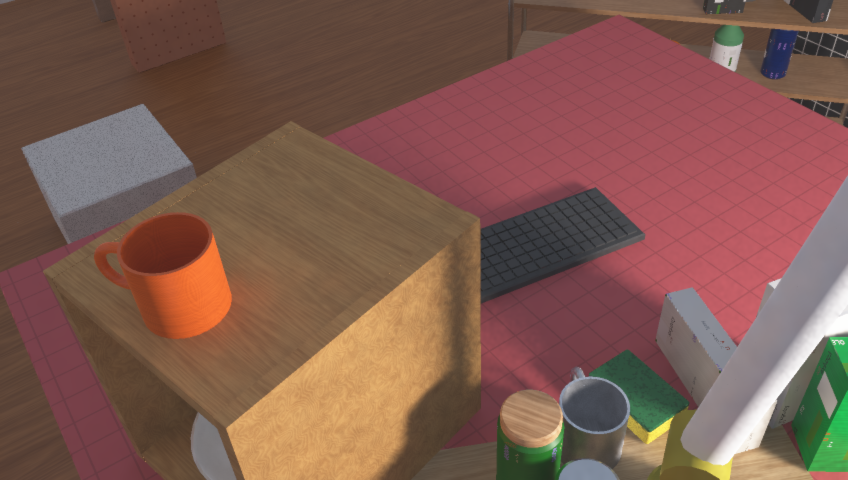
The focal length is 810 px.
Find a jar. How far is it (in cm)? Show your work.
Position in the image: (529, 437)
Edge pixels: (497, 435), (563, 435)
Size in pixels = 563 - 497 = 66 px
Real size ≈ 6.7 cm
Depth = focal length * real size / size in pixels = 810 * 6.7 / 66 = 82.2 cm
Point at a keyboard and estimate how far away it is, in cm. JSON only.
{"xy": [551, 241], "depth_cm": 120.1}
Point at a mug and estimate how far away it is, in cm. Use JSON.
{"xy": [593, 414], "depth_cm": 97.2}
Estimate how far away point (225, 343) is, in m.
0.693
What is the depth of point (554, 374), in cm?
104.0
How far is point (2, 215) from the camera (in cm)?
235.7
